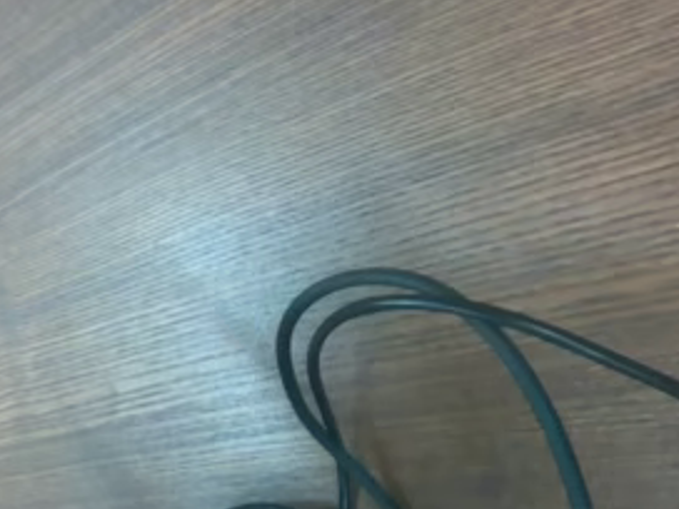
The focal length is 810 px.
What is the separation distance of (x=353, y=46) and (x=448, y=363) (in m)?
0.105

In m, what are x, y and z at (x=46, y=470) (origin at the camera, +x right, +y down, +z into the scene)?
(-0.125, 0.092, 0.330)

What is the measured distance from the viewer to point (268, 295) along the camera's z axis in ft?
0.899

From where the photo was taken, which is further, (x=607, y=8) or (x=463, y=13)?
(x=463, y=13)

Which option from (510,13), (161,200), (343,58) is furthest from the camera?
(161,200)

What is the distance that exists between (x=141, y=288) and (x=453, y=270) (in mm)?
130

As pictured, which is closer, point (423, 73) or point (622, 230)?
point (622, 230)

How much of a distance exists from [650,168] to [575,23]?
45 millimetres

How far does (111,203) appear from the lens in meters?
0.320

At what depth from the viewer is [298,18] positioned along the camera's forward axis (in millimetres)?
276

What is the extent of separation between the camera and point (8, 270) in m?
0.353

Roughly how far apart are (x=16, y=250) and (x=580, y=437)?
9.99 inches

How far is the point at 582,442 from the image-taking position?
0.214 meters

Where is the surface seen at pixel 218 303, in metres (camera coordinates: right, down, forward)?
(-0.043, 0.018, 0.286)

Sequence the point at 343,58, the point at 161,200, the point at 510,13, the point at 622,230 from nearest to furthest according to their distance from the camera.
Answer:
the point at 622,230
the point at 510,13
the point at 343,58
the point at 161,200

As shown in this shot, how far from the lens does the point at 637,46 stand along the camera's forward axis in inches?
8.52

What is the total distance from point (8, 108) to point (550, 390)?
10.67 inches

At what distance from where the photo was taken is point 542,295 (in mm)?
223

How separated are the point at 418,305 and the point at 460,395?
0.094 ft

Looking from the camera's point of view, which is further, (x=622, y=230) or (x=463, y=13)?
(x=463, y=13)

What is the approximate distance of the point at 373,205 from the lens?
0.836 feet

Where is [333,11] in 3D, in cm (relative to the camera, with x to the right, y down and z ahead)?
(-0.3, -7.8, 26.9)

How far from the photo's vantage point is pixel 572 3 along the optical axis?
226 millimetres
